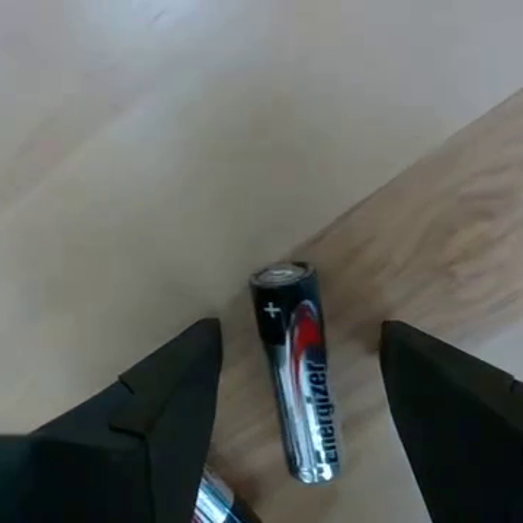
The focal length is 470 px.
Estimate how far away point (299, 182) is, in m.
0.093
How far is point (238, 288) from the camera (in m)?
0.101
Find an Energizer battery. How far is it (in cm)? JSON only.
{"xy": [295, 372], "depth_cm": 9.5}
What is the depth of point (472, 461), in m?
0.067
